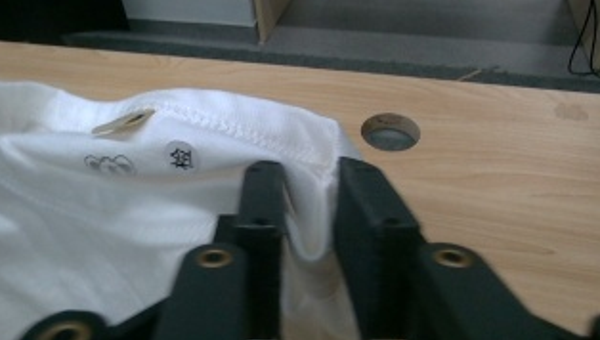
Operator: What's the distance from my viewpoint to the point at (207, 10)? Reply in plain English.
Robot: 1538 millimeters, roughly.
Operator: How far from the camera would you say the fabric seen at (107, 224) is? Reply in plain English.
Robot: The depth is 118 millimeters.
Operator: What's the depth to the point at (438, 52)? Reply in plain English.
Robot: Roughly 1418 millimeters from the viewpoint.
